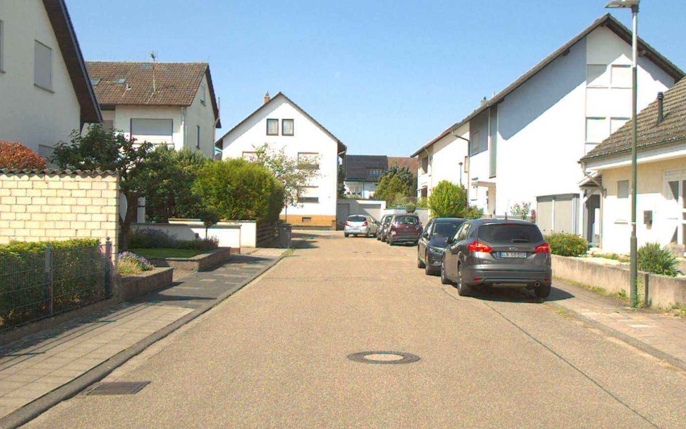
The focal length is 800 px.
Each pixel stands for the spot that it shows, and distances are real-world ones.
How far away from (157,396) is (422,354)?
3141 millimetres

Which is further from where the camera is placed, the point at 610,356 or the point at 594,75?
the point at 594,75

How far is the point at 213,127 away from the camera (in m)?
55.2

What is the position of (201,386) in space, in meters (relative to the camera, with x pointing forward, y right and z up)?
(7.22, -1.28, -1.49)

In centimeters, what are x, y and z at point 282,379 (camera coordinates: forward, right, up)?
(743, -56, -147)

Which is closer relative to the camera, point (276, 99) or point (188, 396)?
point (188, 396)

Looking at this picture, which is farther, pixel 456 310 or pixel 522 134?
pixel 522 134

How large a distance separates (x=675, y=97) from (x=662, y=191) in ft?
14.4

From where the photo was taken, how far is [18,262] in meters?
9.90

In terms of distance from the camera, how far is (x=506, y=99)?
139ft

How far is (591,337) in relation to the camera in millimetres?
10706

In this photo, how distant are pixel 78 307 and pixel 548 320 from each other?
7.23m

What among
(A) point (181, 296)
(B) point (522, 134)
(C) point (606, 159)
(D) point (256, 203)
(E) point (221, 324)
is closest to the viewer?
(E) point (221, 324)

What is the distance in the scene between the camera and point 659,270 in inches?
640

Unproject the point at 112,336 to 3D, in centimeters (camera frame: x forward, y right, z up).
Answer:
(982, -286, -144)

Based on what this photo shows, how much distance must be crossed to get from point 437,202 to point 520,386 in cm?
3951

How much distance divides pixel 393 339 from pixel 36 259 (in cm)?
484

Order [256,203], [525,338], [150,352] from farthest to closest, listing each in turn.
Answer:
1. [256,203]
2. [525,338]
3. [150,352]

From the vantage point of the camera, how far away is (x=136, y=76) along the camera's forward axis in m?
49.1

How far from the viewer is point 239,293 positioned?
15.8m

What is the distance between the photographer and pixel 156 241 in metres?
25.2

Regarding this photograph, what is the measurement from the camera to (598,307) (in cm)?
1398

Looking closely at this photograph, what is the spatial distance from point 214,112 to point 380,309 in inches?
1743
